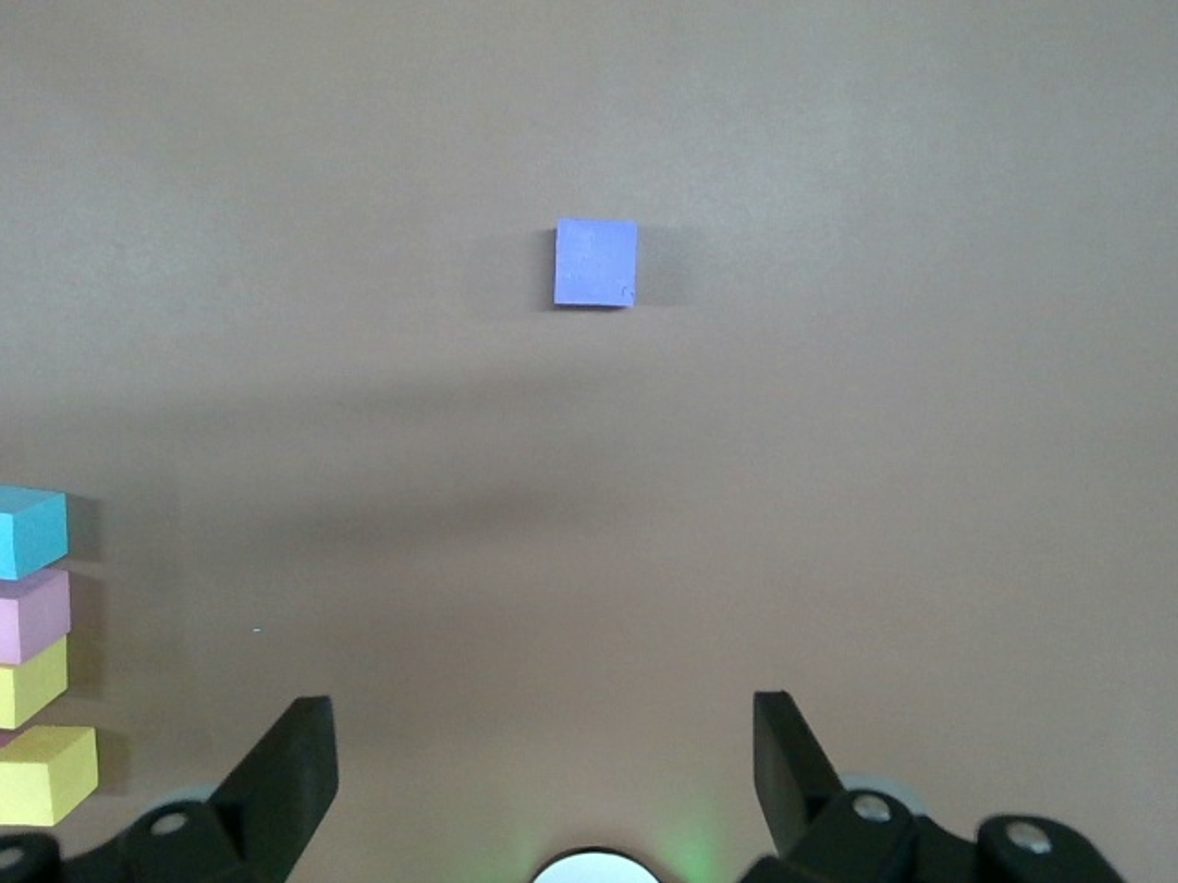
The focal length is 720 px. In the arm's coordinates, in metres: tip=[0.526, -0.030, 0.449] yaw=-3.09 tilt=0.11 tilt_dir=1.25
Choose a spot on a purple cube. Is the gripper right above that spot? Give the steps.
Purple cube: at (595, 249)
Where the gripper would land: (597, 395)
Error right in the image: about 0.002 m
Error up in the image: about 0.118 m
Image right, in the arm's axes = (cos(yaw), sin(yaw)) = (cos(-3.09), sin(-3.09)) = (-0.999, -0.052)
Image up, in the arm's axes = (-sin(yaw), cos(yaw)) = (0.052, -0.999)
Move = error right * image right + error up * image up = 0.002 * (-0.999, -0.052) + 0.118 * (0.052, -0.999) = (0.004, -0.118) m
Goal = tip + move = (0.526, -0.030) + (0.004, -0.118) = (0.530, -0.148) m
Distance to move = sqrt(0.004^2 + (-0.118)^2) = 0.118 m
Lined up (within 0.02 m)? 0.118 >= 0.02, so no
